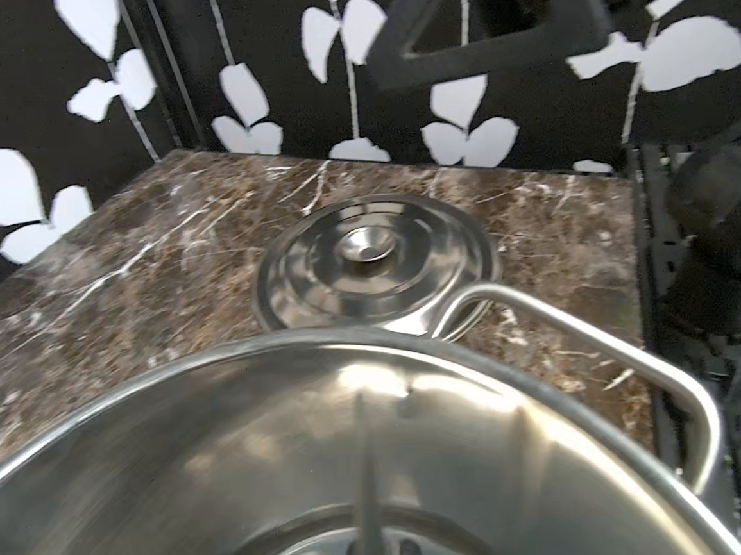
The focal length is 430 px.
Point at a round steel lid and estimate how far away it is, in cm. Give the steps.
Pixel: (376, 257)
Edges: (263, 259), (498, 267)
Size in the image = sqrt((498 - 263)**2 + (267 - 259)**2) = 235 px
Physical size ~ 25.9 cm
Distance = focal length * physical size / size in the image = 430 * 25.9 / 235 = 47.4 cm
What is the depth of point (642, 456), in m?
0.124
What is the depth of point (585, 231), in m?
0.468
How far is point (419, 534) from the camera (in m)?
0.202
